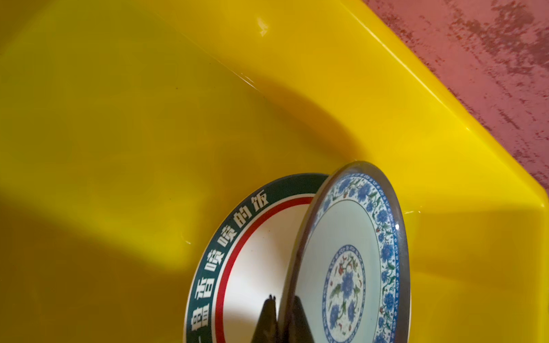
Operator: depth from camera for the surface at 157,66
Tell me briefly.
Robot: Close to 163 mm.
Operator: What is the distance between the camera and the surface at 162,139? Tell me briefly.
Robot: 157 mm from the camera.
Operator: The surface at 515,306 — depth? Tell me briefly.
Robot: Its depth is about 144 mm.
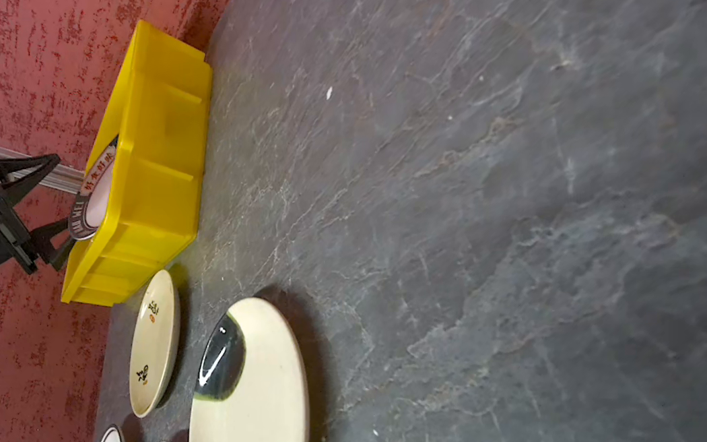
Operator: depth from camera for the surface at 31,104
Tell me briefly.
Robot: Close to 679 mm.
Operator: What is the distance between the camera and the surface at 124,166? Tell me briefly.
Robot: 414 mm from the camera.
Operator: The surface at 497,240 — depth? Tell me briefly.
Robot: Its depth is about 192 mm.
